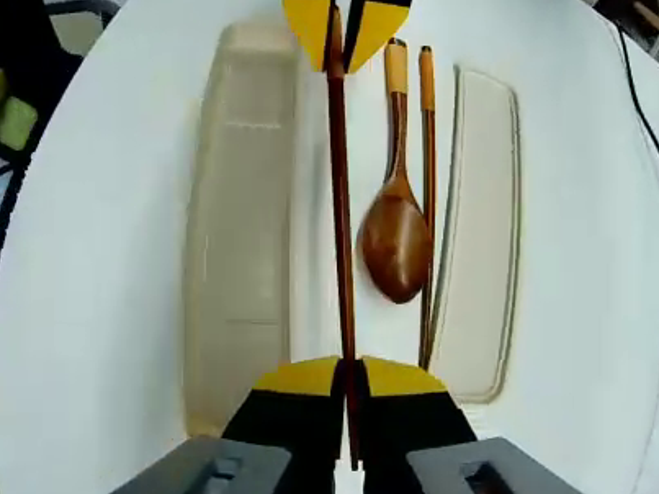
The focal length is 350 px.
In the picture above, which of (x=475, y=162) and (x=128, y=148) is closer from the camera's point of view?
(x=128, y=148)

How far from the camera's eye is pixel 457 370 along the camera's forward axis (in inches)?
7.21

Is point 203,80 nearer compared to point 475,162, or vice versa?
point 203,80

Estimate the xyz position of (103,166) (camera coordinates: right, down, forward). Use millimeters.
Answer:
(-135, -43, 169)

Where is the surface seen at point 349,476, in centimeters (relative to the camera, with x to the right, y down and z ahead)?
(0.8, 12.9, 16.1)

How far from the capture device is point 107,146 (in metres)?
0.171

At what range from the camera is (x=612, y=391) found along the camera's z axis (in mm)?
200

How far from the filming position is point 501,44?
24.7 centimetres

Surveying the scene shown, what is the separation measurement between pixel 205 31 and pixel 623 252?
15.43 inches

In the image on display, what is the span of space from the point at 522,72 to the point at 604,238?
16.5 cm

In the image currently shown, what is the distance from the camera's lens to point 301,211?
0.185 meters

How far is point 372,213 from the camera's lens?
187 mm

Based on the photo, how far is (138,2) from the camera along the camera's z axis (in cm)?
19.2

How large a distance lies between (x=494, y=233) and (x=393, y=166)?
0.080 m

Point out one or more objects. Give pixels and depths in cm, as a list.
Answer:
- wooden spoon [394,244]: 17.6 cm

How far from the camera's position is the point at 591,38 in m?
0.298

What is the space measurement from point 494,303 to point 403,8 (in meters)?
0.173

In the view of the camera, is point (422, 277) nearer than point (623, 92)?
Yes
